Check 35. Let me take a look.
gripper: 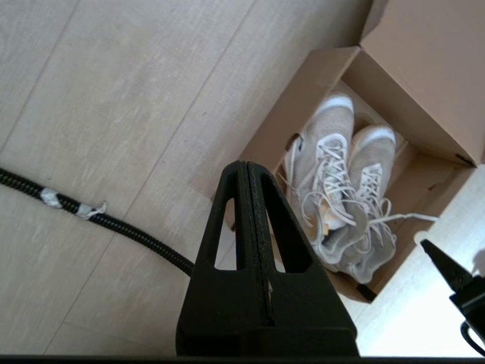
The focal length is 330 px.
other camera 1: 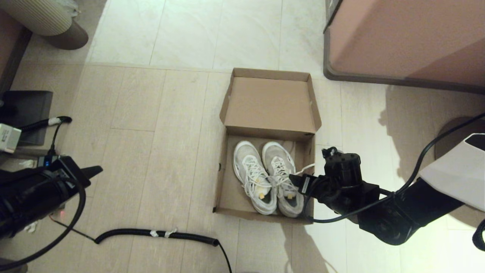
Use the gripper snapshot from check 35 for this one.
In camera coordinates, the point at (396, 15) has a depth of 47 cm.
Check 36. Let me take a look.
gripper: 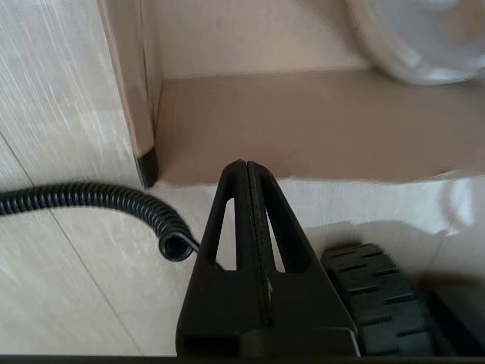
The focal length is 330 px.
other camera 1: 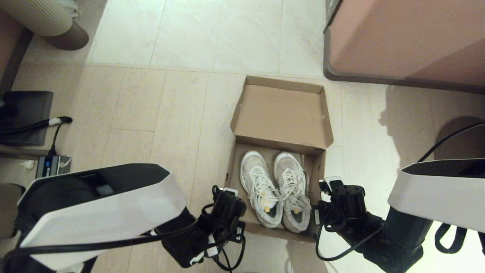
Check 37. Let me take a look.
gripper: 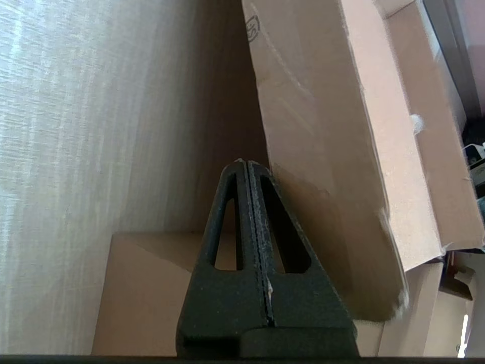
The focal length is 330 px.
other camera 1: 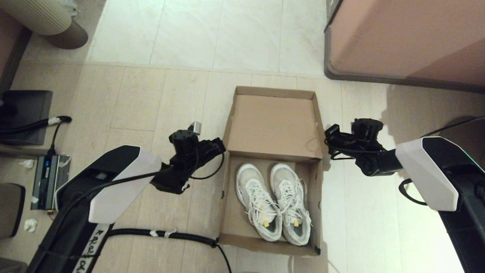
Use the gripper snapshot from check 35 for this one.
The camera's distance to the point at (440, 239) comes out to 82 cm.
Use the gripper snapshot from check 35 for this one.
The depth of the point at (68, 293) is 55 cm.
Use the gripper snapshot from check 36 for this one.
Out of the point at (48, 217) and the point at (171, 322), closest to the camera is the point at (48, 217).
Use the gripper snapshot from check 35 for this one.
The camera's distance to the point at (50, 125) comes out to 47 cm.
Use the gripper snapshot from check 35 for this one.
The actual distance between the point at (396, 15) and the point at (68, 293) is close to 67 cm.
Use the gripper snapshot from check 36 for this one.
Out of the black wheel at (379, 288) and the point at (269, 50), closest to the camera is the point at (269, 50).
